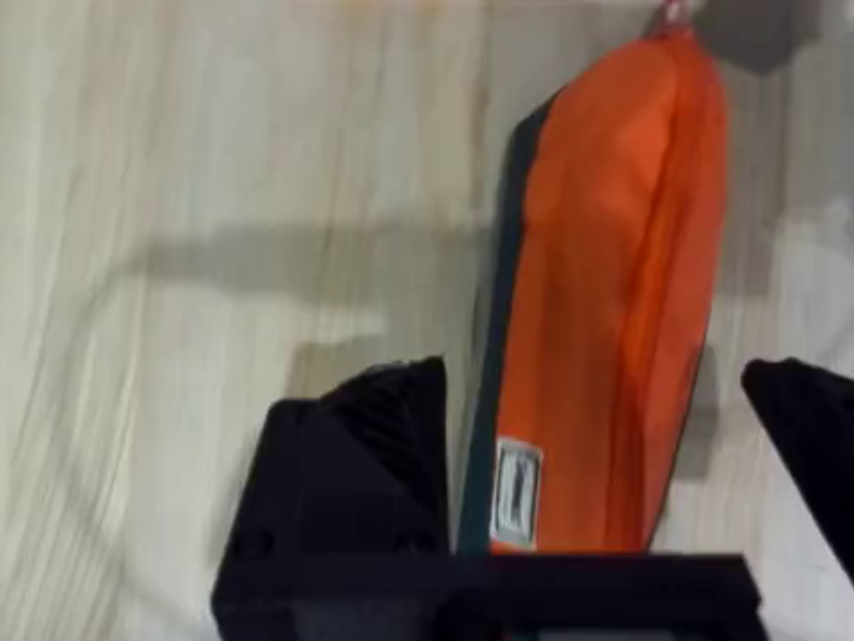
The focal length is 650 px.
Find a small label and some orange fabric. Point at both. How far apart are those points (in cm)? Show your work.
Small label: pixel (516, 454), depth ~ 21.7 cm
Orange fabric: pixel (623, 216), depth ~ 20.9 cm
Gap across the image ~ 8.5 cm
Depth gap = 21.7 - 20.9 = 0.8 cm
Distance = sqrt(gap across the image**2 + depth gap**2) = sqrt(8.5**2 + 0.8**2) = 8.5 cm
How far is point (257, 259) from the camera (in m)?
0.272
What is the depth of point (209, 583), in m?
0.269
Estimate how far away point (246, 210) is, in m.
0.272
